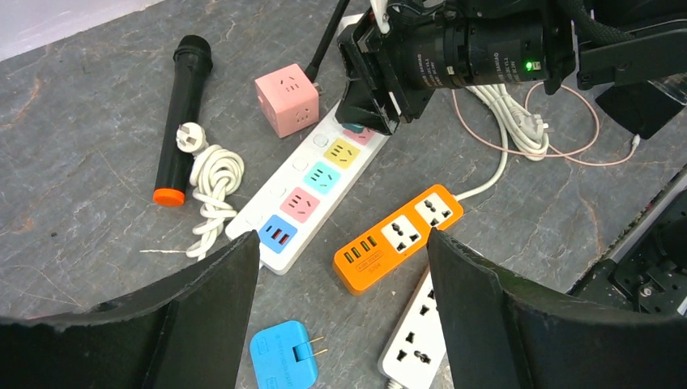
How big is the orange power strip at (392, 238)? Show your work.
Actual size ≈ 16.1 cm
Edges: (341, 278), (451, 194)
Size in pixels = √((451 - 341)² + (278 - 194)²) = 138 px
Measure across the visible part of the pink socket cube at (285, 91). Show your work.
Actual size ≈ 7.6 cm
Edges: (276, 71), (302, 128)
Size in pixels = √((302 - 276)² + (128 - 71)²) = 63 px
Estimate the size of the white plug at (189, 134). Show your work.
Actual size ≈ 3.9 cm
Edges: (186, 122), (195, 154)
Size in pixels = √((195 - 186)² + (154 - 122)²) = 33 px
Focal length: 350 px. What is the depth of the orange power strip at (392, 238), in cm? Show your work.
Distance from the camera = focal length × actual size / size in pixels = 350 × 16.1 / 138 = 40.8 cm
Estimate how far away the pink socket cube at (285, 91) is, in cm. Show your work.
Distance from the camera = focal length × actual size / size in pixels = 350 × 7.6 / 63 = 42.2 cm
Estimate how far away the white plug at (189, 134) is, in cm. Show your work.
Distance from the camera = focal length × actual size / size in pixels = 350 × 3.9 / 33 = 41.4 cm
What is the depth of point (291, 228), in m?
0.380
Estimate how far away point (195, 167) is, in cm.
38.9
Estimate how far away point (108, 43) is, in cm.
51.5
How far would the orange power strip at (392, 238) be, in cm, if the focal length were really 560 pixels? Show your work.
Distance from the camera = focal length × actual size / size in pixels = 560 × 16.1 / 138 = 65.3 cm
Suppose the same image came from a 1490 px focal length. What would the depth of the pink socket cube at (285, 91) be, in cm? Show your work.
Distance from the camera = focal length × actual size / size in pixels = 1490 × 7.6 / 63 = 179.7 cm
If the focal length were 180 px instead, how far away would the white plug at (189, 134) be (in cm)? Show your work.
Distance from the camera = focal length × actual size / size in pixels = 180 × 3.9 / 33 = 21.3 cm
